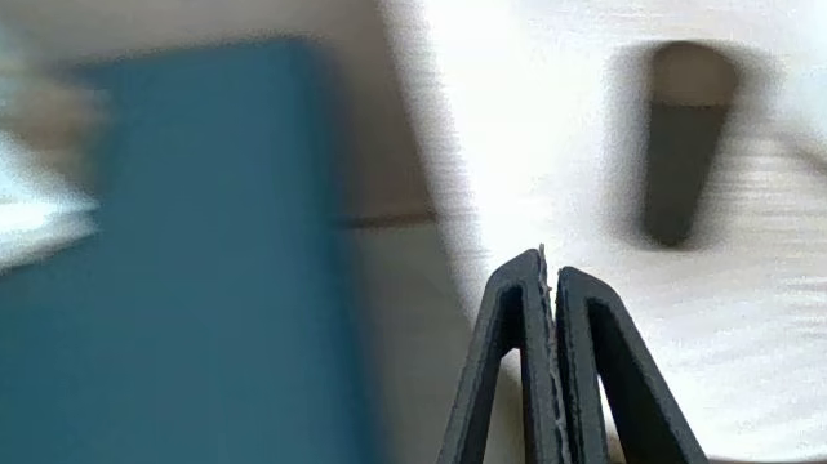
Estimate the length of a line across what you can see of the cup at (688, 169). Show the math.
Real span ≈ 12.2 cm
Edges: (686, 241), (694, 41)
Span in pixels = √((694 − 686)² + (241 − 41)²) = 200 px
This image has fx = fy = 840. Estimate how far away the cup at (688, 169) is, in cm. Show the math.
Depth = focal length × real span ÷ span in pixels = 840 × 12.2 ÷ 200 = 51.2 cm
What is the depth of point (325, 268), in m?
1.041
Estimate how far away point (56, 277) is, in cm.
105.7
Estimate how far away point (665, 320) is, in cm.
51.4
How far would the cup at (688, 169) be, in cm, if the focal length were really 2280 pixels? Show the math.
Depth = focal length × real span ÷ span in pixels = 2280 × 12.2 ÷ 200 = 139.1 cm
